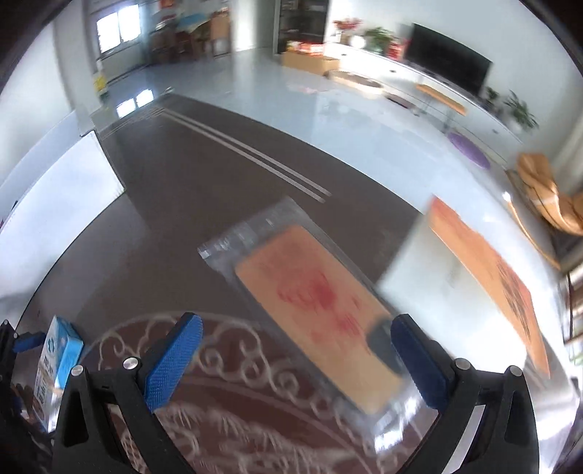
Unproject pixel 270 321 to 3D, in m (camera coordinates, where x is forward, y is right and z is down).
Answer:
(0.182, -0.020, 0.059)

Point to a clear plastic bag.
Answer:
(320,309)

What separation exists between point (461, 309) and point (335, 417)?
0.498 ft

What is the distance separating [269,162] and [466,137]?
89.47 inches

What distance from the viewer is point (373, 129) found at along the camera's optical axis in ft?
4.453

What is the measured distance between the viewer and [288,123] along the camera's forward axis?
131.8 centimetres

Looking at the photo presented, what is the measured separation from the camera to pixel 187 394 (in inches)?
5.61

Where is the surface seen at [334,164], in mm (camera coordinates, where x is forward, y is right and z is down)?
(289, 54, -117)

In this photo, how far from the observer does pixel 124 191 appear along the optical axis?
248mm

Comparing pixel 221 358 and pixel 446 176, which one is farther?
pixel 446 176

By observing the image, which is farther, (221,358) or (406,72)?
(406,72)

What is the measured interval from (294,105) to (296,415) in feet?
5.974

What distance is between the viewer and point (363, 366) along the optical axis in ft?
0.512

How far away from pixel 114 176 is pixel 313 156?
31.9cm

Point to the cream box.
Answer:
[54, 360]

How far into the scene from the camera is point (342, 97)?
1612mm

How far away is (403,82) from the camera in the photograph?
5.211ft

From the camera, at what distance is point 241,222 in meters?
0.230

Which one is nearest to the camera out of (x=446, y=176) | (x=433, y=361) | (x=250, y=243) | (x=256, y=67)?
(x=433, y=361)
